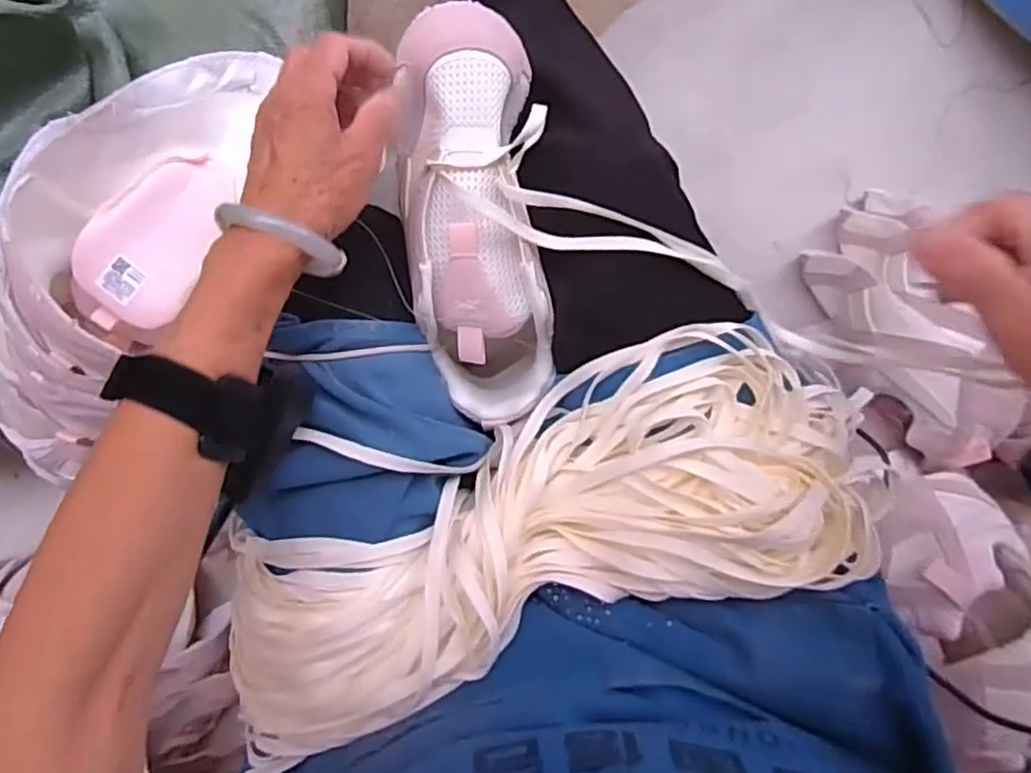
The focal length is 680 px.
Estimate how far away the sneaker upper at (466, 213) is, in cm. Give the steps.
Edges: (463, 0), (482, 426)
Physical size ≈ 25.6 cm
Size in the image = √((482 − 463)² + (426 − 0)²) = 426 px
Distance = focal length × physical size / size in the image = 680 × 25.6 / 426 = 40.9 cm
